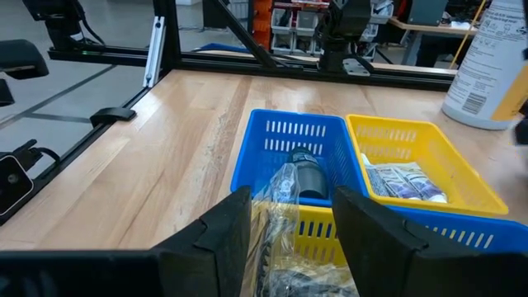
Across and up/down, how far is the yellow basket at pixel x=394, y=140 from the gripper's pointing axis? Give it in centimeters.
15 centimeters to the right and 5 centimeters down
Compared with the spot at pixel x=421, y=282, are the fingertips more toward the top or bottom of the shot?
Top
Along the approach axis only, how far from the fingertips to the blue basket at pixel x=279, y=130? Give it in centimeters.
23 centimeters
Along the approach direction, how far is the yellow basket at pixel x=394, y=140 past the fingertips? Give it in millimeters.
227 millimeters
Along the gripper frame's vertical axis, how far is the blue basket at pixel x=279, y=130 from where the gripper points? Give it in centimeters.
4 centimeters down
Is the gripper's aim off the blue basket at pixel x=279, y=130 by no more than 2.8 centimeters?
No
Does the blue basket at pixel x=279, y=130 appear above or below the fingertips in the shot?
Above
